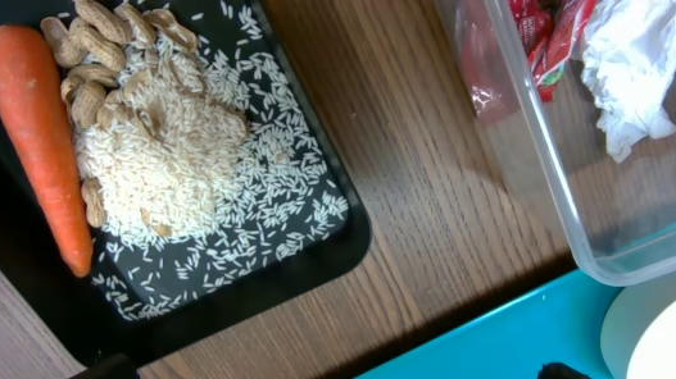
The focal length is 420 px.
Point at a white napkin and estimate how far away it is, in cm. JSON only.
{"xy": [638, 30], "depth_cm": 20.3}
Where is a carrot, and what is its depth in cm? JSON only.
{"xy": [22, 77], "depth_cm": 19.9}
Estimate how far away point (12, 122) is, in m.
0.206
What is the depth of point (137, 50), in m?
0.216
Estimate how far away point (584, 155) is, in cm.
25.1
